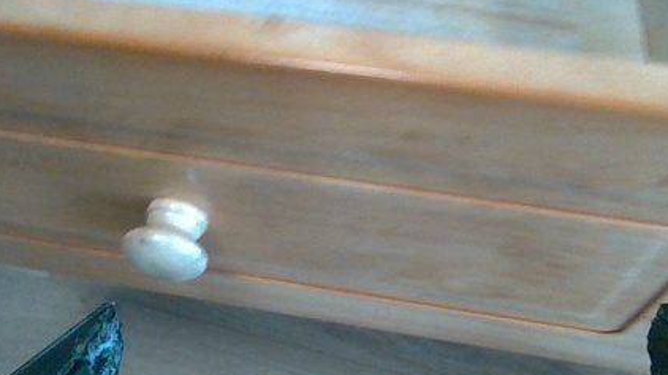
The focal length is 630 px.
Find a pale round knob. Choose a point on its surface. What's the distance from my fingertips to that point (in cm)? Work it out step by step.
Where the fingertips would meet: at (372, 320), depth ≈ 10.0 cm
Pale round knob: at (160, 249), depth ≈ 17.8 cm
Ahead = object depth - fingertip depth = 17.8 - 10.0 = 7.8 cm
Right of the fingertips ≈ -5.4 cm
Down from the fingertips ≈ -0.3 cm
Distance = √(ahead² + right² + down²) = √(7.8² + (-5.4)² + (-0.3)²) = 9.5 cm
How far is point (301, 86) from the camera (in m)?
0.136
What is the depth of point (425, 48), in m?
0.132
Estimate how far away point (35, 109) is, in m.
0.162
